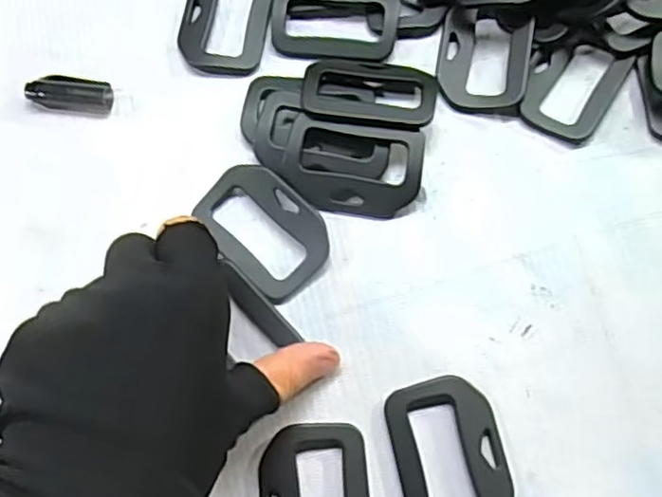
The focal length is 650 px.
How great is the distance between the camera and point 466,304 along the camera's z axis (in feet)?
0.899

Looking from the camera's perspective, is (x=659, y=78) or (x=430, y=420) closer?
(x=430, y=420)

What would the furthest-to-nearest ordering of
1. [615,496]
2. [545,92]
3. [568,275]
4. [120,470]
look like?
[545,92] → [568,275] → [615,496] → [120,470]

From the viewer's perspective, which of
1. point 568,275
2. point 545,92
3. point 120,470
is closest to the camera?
point 120,470

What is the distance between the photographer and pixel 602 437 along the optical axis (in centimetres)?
25.4

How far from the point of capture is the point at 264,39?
31.6 centimetres

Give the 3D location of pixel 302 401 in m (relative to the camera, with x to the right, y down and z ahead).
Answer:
(-0.012, 0.062, 0.263)

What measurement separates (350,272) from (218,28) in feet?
0.461

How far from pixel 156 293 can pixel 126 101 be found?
0.478ft

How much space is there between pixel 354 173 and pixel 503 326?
9.2 centimetres

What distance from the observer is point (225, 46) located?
1.037ft

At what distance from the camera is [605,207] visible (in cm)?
28.5

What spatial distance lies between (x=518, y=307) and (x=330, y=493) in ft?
0.354

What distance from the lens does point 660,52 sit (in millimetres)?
293

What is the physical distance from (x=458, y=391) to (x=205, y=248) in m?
0.115

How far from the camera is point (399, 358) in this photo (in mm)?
267

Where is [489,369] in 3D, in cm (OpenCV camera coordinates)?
(6.5, 5.0, 26.5)

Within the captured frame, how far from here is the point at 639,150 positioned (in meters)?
0.293

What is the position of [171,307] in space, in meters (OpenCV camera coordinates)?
(-0.048, 0.018, 0.196)

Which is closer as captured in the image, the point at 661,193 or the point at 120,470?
the point at 120,470

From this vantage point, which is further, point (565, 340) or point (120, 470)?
point (565, 340)

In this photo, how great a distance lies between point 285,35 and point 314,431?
18.6cm

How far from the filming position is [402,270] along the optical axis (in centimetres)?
27.9
